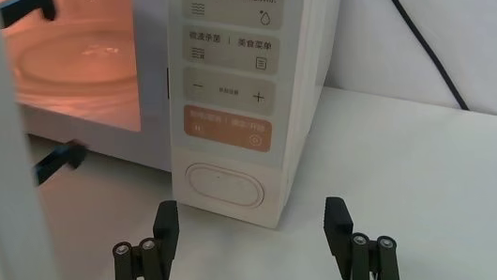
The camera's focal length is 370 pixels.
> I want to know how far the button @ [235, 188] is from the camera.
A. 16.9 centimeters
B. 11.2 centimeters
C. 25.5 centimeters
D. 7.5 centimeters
C
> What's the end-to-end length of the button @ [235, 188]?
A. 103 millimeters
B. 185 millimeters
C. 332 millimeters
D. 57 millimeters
D
